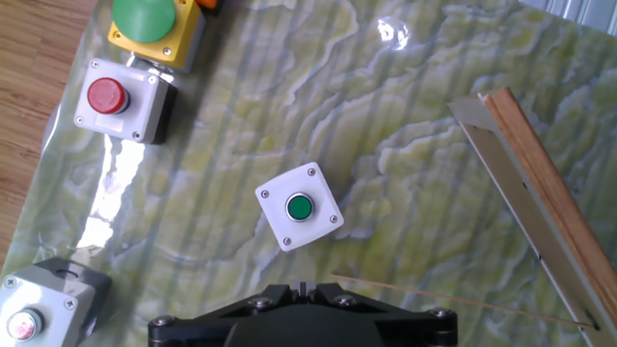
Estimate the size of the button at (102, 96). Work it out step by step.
Physical size ≈ 3.5 cm
Opposite edges: (88, 96), (127, 96)
Size in pixels = 127 - 88 = 39 px
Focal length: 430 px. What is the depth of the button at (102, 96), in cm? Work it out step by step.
Depth = focal length * physical size / size in pixels = 430 * 3.5 / 39 = 38.6 cm
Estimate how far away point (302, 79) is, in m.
0.509
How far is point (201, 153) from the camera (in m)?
0.507
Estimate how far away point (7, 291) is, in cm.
41.5
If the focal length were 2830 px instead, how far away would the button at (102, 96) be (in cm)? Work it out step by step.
Depth = focal length * physical size / size in pixels = 2830 * 3.5 / 39 = 254.0 cm
